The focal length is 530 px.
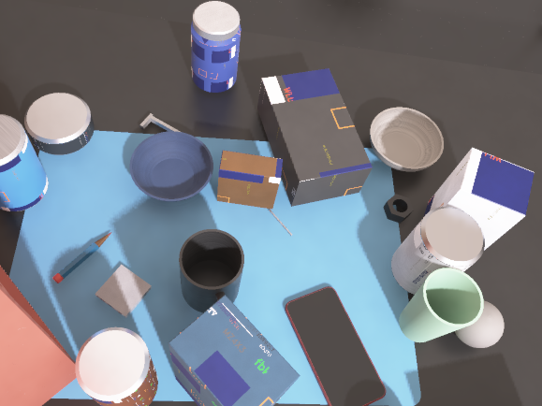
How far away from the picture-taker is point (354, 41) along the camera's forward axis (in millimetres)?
2045

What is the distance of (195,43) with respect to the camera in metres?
0.713

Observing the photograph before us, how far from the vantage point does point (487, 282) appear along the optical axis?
0.691m

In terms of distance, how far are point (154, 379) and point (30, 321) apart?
178mm

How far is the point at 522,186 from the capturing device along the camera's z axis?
0.603 meters

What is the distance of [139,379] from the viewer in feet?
1.524

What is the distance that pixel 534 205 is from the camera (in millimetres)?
759

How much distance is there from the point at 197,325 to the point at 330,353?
0.223 m

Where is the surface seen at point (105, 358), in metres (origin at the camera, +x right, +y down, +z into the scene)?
(-0.150, 0.141, 0.469)

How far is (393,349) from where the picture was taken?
0.632 meters

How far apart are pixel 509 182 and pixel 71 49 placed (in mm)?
640

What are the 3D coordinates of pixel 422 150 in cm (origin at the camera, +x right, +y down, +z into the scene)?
(22.1, -7.7, 77.3)

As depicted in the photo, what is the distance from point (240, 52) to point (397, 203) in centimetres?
34.2

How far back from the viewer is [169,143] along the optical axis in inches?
28.05

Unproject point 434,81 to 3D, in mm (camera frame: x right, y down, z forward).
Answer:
(262, -194, 852)

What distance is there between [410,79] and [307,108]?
0.233 m

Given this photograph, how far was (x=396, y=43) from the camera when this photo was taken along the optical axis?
206.7cm
